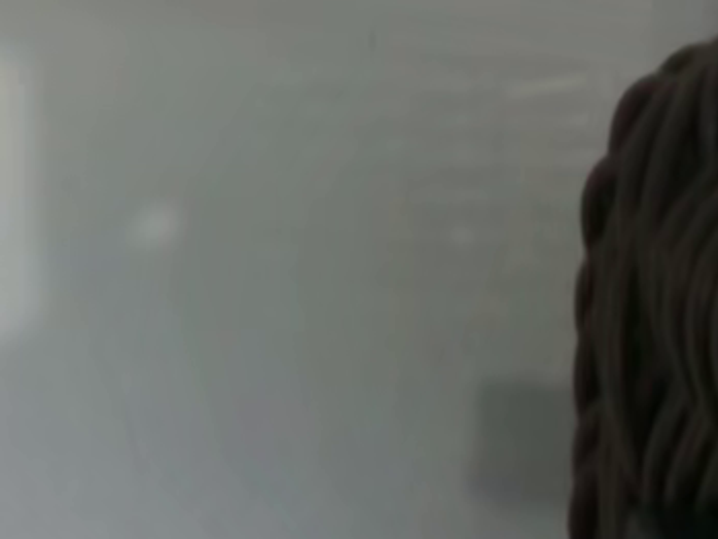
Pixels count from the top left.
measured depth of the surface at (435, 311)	8.4 inches
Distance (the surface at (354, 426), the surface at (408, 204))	1.5 inches
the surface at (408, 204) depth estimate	8.2 inches
